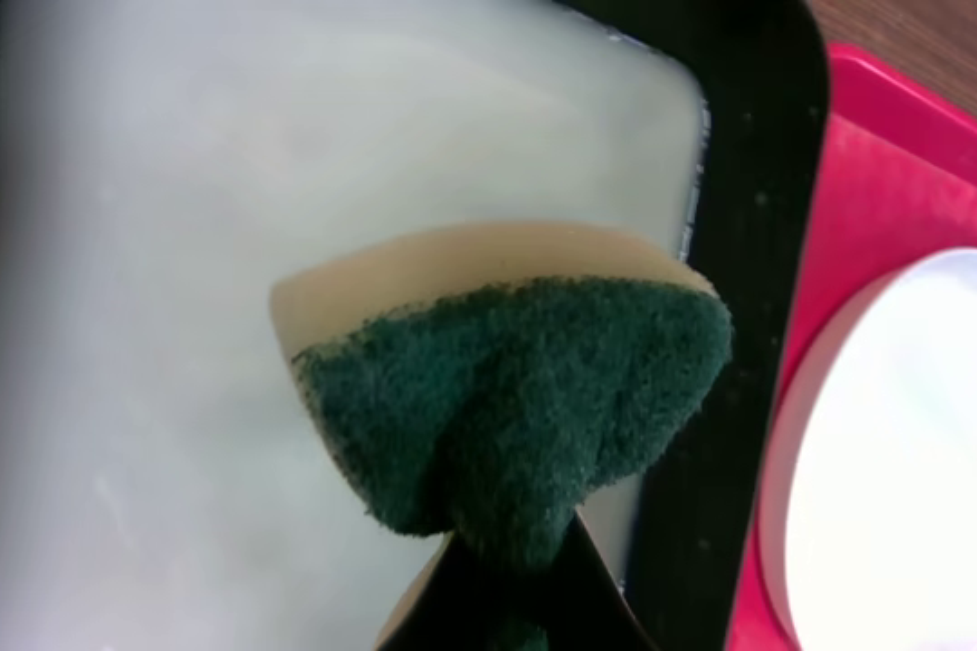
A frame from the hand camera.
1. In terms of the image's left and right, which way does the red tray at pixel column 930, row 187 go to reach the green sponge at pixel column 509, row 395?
Left
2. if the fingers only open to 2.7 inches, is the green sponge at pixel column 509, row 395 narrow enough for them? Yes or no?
Yes
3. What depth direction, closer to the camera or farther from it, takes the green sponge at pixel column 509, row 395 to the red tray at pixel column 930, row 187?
Farther
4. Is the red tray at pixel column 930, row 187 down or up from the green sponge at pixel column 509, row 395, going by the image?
Up
